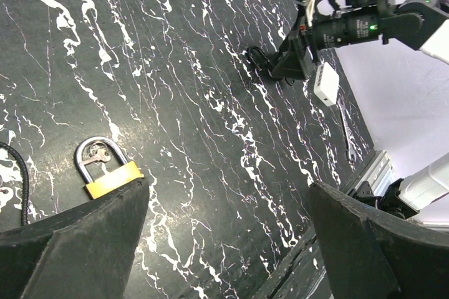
If we only count the gripper's forward direction, how far is the lock from the fingertips?

That'd be 12.0 centimetres.

By how much, and which way, is the lock off to the side of the gripper?

13.6 centimetres to the left or so.

